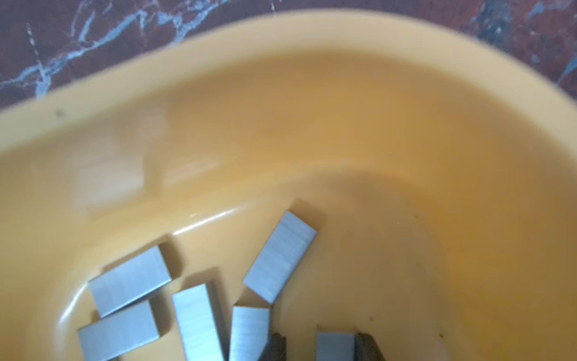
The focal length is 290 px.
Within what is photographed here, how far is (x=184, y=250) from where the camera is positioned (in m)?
0.105

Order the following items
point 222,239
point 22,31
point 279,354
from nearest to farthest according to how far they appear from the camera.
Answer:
1. point 279,354
2. point 222,239
3. point 22,31

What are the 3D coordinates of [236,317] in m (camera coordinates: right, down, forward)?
(-0.017, 0.042, 0.097)

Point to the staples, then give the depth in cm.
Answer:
(280, 257), 9.7 cm

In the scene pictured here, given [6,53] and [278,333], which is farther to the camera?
[6,53]

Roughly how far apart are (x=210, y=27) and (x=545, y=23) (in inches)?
4.91

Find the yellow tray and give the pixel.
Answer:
(360,101)

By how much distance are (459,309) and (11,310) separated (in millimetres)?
137

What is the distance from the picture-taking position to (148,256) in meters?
0.103

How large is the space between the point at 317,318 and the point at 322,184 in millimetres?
42

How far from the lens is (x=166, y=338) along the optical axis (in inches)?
4.10

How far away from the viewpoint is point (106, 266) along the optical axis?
0.349ft

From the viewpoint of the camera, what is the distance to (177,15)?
0.118 m

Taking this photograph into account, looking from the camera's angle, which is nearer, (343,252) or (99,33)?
(343,252)

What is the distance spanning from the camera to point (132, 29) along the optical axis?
0.120m

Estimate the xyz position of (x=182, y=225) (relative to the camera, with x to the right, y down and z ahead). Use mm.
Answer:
(-36, 15, 105)

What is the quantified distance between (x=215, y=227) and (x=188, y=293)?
21 millimetres

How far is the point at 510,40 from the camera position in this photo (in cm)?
9.8

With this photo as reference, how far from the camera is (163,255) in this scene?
0.102 metres
